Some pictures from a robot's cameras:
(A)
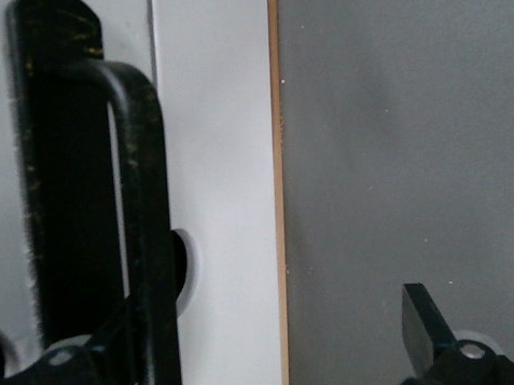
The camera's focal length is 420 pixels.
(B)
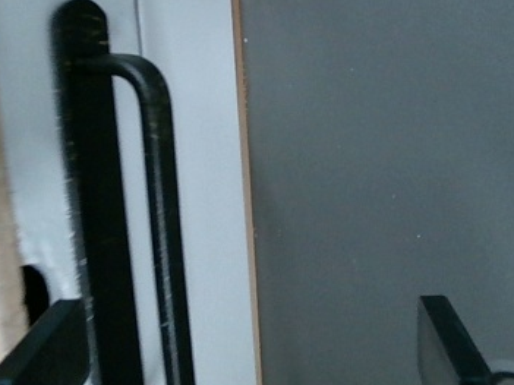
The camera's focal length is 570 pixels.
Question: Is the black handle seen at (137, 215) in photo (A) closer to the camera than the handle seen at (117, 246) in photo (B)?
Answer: Yes

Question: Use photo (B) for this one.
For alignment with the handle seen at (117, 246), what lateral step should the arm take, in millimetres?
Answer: Left 59 mm

